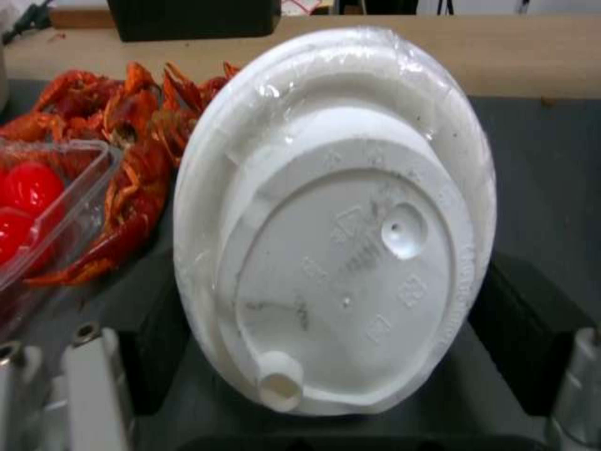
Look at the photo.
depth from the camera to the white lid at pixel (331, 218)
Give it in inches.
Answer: I'd estimate 2.9 in.
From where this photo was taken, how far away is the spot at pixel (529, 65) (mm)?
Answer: It's roughly 298 mm from the lens.
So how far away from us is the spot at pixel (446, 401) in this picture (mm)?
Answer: Maybe 110 mm.
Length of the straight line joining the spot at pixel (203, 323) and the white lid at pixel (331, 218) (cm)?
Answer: Roughly 4.5 cm in a straight line.
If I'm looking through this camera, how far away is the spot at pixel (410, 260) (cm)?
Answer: 7.8 cm.
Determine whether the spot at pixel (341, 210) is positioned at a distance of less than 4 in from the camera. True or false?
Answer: True
